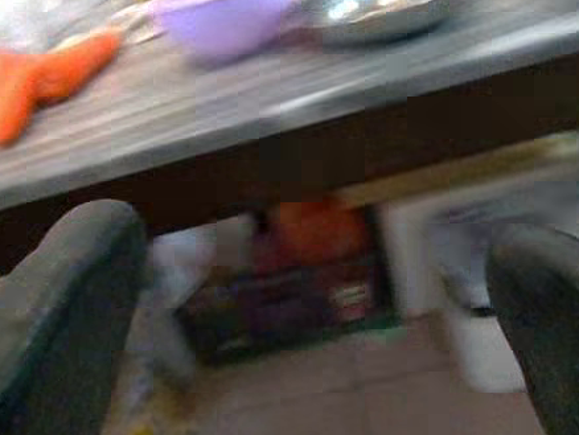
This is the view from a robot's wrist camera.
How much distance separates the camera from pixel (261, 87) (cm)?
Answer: About 38.1 centimetres.
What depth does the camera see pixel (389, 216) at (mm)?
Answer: About 919 millimetres.
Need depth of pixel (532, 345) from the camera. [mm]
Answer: About 88 millimetres.
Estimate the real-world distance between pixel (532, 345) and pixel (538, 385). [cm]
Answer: About 0.6 centimetres.
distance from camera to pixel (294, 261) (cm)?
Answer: About 98.7 centimetres.
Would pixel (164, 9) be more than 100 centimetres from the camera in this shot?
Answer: No.
